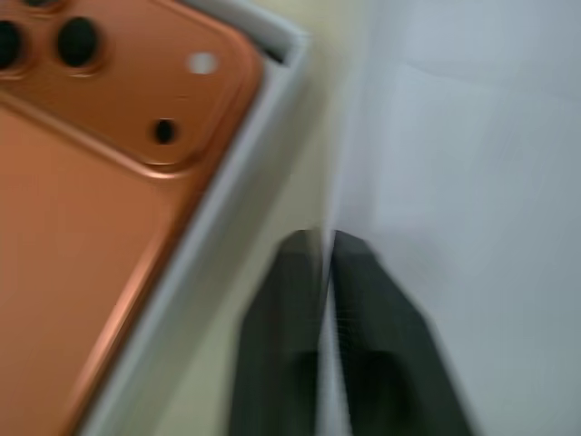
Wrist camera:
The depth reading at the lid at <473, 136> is 103 mm.
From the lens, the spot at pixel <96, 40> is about 95 mm away.
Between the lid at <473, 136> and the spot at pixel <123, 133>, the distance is 98 mm.
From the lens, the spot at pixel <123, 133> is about 94 mm away.
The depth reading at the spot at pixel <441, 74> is 107 mm.
